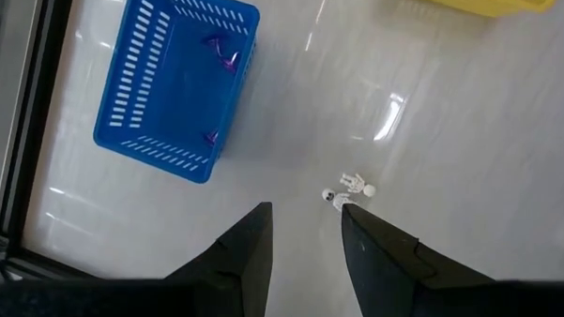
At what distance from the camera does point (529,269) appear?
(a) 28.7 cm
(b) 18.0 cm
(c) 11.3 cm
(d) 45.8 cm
a
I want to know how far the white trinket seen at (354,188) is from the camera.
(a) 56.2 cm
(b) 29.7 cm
b
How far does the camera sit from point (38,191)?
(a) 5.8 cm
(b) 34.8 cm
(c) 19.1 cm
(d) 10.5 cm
b
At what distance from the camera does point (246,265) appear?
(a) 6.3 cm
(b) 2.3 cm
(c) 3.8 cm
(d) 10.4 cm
a
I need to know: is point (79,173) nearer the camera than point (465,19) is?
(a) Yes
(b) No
b
